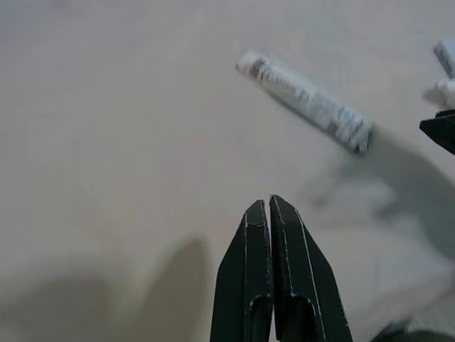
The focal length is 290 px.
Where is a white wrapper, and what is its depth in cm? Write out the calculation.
Pixel: (281, 81)
Opposite edges: (245, 54), (369, 141)
Size in the image = sqrt((369 - 245)^2 + (141 - 54)^2) = 151 px
Physical size ≈ 13.5 cm
Distance from the camera = focal length * physical size / size in the image = 290 * 13.5 / 151 = 25.9 cm
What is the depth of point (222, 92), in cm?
24.2
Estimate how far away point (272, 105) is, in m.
0.242
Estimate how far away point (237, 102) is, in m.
0.238
